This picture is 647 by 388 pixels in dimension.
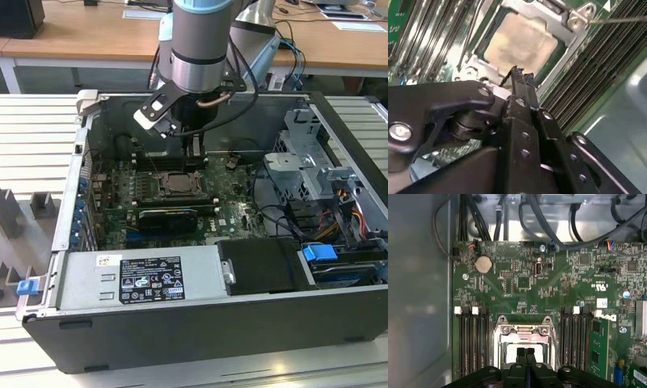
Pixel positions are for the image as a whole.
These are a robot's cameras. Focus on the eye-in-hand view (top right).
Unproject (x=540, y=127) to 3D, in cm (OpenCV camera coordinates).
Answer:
(1.1, 1.5, 11.7)

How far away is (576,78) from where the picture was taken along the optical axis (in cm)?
20.0

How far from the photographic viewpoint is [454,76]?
0.623 ft

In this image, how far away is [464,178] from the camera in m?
0.068

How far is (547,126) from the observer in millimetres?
119

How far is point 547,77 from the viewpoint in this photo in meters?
0.194

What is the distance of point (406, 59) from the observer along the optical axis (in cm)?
17.6

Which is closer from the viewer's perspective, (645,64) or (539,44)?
(539,44)

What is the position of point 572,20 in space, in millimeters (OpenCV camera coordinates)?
(38, -53, 173)

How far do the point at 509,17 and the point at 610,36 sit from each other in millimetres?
77

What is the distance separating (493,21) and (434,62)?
0.054 meters

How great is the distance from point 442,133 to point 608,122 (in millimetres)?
148

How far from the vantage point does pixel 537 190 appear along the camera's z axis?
69mm

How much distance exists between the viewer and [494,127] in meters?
0.114

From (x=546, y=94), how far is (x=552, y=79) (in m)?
0.015

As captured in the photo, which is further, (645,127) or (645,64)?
(645,64)

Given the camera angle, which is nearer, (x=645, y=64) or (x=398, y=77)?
(x=398, y=77)
